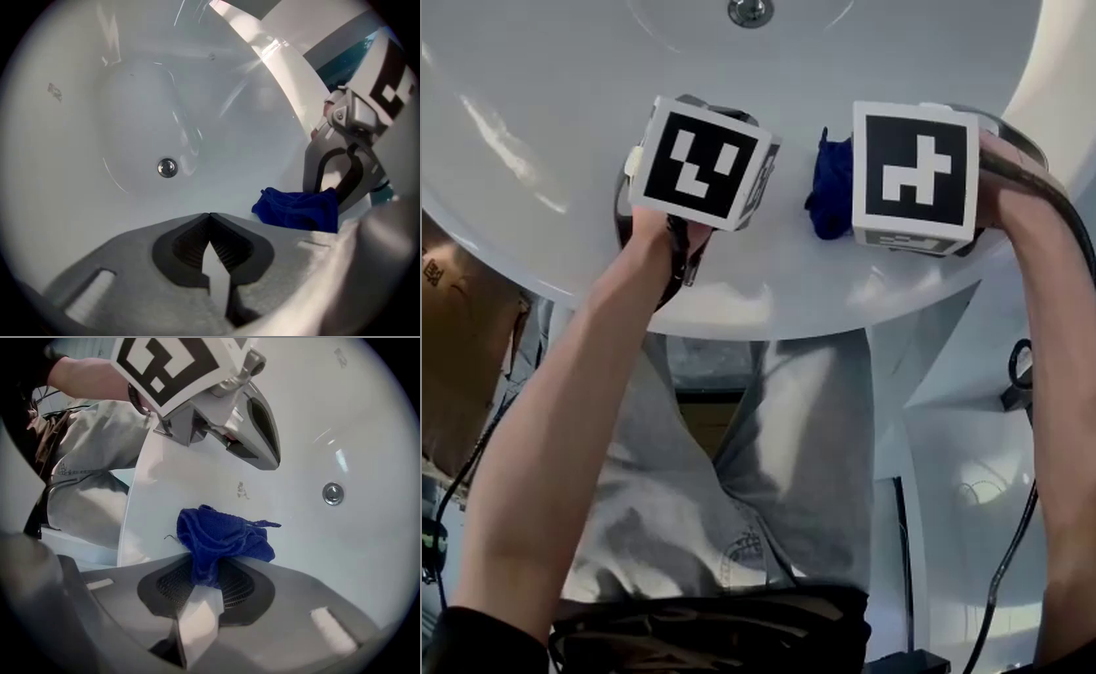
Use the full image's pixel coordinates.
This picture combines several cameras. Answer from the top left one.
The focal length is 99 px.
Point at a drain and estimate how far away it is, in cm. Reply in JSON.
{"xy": [167, 166], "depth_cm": 33.2}
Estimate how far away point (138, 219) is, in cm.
26.3
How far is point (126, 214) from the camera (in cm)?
25.4
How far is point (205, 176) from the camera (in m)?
0.346
